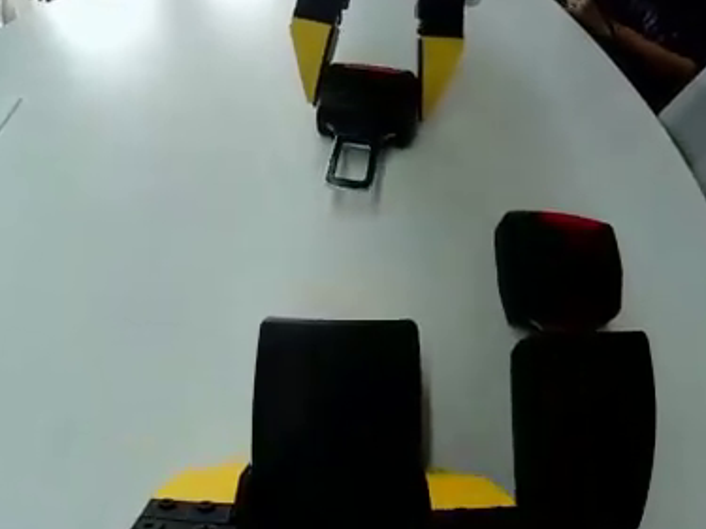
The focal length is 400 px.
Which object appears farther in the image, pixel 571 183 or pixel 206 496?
pixel 571 183

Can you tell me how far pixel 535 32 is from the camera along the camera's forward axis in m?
0.296

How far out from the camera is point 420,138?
0.203 meters

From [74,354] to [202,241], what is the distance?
0.249ft

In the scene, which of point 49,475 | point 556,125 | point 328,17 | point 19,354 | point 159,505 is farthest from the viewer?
point 556,125

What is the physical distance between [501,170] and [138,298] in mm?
183

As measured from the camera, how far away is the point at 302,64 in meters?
0.183

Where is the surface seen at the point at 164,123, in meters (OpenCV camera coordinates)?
(-0.112, -0.086, 0.210)

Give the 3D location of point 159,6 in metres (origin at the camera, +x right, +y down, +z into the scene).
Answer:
(-0.209, -0.290, 0.336)

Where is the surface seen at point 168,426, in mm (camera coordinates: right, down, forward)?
(-66, 58, 123)

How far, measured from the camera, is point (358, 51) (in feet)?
0.838

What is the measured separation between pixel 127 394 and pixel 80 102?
238 millimetres

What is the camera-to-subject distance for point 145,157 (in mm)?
194

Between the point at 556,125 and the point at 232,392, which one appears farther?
the point at 556,125

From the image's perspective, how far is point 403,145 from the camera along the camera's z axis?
0.198m

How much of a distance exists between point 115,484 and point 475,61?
32.1cm

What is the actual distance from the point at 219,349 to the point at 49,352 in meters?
0.082

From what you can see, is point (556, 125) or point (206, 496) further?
point (556, 125)

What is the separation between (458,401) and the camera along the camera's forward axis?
0.132 metres

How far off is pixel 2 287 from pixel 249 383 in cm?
15.0

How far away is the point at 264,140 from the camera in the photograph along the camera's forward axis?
19.9 cm

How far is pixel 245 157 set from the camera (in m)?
0.192

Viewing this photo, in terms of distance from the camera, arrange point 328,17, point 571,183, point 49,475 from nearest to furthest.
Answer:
point 49,475 → point 328,17 → point 571,183
